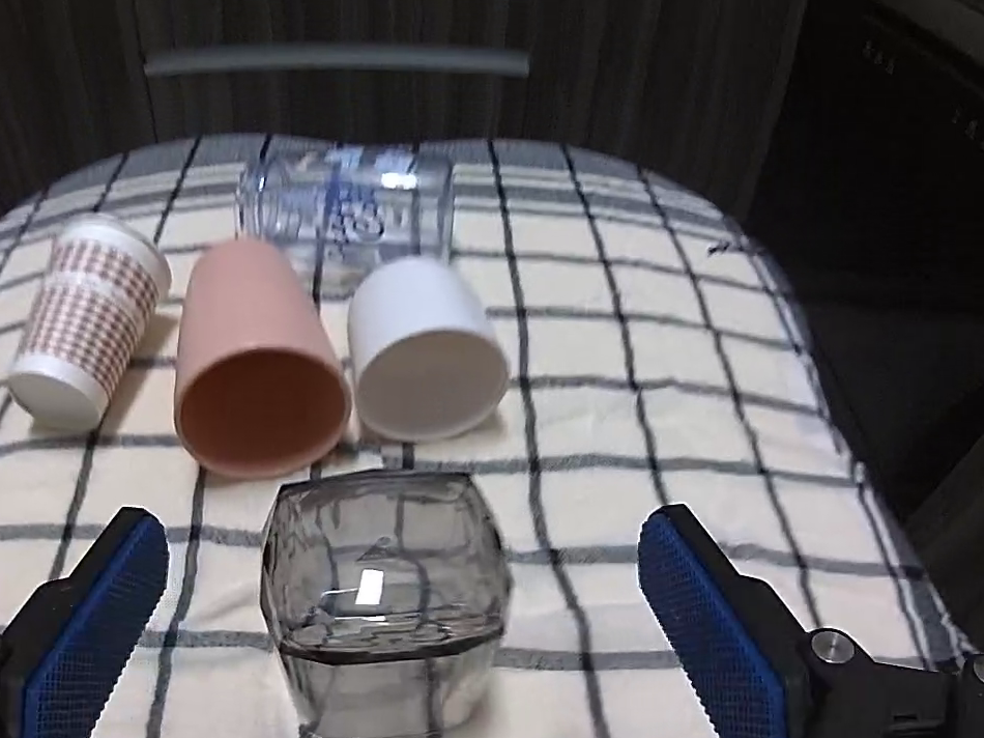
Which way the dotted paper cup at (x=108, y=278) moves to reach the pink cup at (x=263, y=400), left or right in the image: right.
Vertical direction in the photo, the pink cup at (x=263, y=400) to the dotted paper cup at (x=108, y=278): up.
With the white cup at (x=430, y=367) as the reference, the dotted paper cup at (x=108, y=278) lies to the left in the picture.
